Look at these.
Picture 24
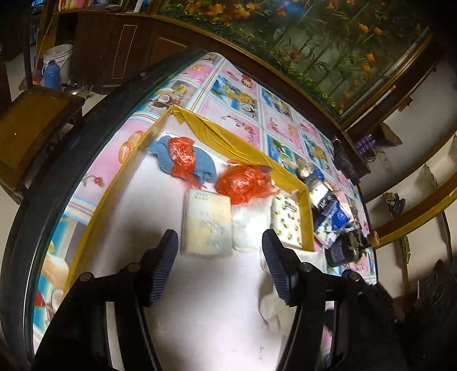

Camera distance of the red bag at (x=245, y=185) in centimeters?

19.1 centimeters.

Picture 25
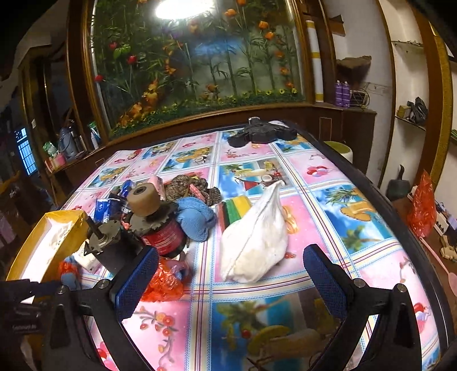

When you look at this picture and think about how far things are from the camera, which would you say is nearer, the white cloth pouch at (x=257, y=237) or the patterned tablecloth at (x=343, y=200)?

The white cloth pouch.

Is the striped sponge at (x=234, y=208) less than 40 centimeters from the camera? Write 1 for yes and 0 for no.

1

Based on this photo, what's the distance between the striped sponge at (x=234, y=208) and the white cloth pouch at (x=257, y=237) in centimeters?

8.6 centimeters.

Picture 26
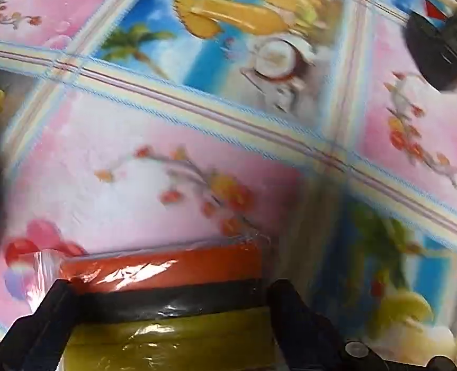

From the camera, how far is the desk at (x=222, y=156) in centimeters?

13.4 centimeters.

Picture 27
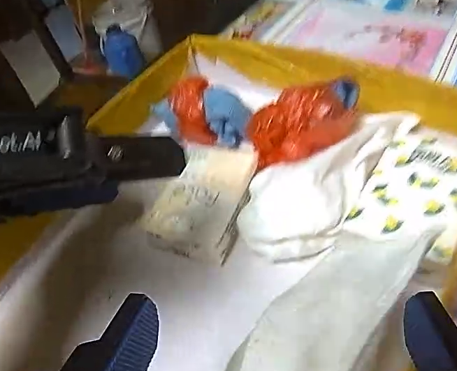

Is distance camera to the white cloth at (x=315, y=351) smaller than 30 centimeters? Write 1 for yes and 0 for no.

1

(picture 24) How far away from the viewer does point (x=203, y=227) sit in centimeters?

16.1 centimeters.

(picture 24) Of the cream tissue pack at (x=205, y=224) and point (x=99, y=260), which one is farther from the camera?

The cream tissue pack at (x=205, y=224).

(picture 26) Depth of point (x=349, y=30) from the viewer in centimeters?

16.8 centimeters.

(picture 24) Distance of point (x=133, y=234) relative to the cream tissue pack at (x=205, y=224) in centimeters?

6.7 centimeters.

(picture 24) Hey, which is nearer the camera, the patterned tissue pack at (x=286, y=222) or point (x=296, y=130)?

The patterned tissue pack at (x=286, y=222).

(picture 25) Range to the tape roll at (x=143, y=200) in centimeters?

15.7 centimeters.

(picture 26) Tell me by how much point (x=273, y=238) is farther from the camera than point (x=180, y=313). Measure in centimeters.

2.1 centimeters.

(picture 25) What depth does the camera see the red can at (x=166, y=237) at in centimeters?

18.5 centimeters.

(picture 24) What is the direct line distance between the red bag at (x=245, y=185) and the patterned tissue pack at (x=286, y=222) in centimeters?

7.8 centimeters.

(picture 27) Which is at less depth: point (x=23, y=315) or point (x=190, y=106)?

Point (x=23, y=315).

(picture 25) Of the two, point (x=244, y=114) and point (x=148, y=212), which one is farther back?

Point (x=244, y=114).

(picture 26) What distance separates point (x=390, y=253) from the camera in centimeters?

12.6 centimeters.

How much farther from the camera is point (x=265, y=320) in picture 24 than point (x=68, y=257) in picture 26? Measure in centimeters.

4.2 centimeters.

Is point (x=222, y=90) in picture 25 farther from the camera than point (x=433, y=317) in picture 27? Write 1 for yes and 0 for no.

1

